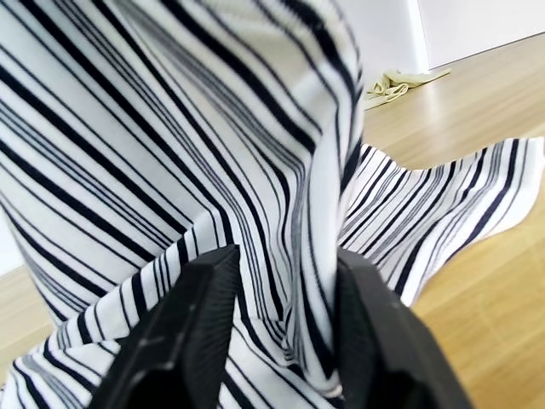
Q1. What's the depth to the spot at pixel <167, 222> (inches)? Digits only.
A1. 5.2

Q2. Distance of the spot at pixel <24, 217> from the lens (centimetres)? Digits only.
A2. 12.2

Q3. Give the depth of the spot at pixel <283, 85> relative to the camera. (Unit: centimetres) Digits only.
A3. 9.7

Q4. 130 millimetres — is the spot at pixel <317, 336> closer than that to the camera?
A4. Yes

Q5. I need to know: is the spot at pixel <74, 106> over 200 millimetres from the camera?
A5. No

